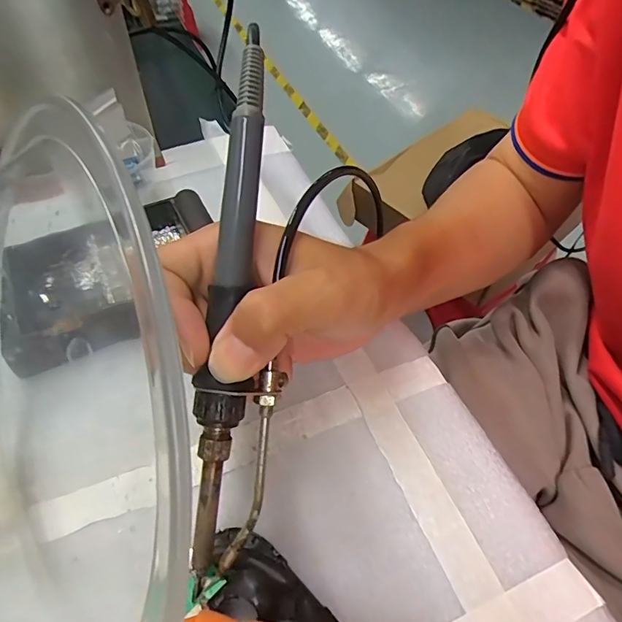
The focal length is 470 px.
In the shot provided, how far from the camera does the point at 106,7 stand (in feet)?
0.990

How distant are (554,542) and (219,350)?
6.69 inches

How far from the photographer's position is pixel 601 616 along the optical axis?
0.188 meters

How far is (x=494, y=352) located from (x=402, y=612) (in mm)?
252

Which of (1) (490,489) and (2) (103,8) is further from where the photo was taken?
(2) (103,8)

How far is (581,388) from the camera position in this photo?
35.4cm

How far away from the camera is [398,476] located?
0.724 ft

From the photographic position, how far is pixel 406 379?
0.832 feet

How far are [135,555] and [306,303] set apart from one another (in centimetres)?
13.1

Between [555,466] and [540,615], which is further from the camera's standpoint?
[555,466]

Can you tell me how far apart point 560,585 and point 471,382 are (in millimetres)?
182

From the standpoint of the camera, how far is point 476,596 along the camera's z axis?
19.0 cm

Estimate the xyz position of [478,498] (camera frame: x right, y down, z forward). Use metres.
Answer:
(0.077, 0.086, 0.214)

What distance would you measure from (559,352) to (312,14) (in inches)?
93.19

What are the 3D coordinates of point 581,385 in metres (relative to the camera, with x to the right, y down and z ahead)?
(0.206, 0.057, 0.355)

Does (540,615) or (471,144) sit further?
(471,144)

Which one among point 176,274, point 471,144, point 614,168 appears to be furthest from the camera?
point 471,144

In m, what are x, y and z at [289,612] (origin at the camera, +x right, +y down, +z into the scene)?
(-0.008, 0.114, 0.177)

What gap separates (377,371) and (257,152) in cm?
13.3

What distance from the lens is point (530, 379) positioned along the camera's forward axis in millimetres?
364

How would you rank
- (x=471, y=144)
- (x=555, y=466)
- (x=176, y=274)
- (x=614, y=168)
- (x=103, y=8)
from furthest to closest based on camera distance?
(x=471, y=144), (x=555, y=466), (x=103, y=8), (x=614, y=168), (x=176, y=274)

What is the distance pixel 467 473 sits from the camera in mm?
222

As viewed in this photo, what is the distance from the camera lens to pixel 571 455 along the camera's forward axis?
34.0cm
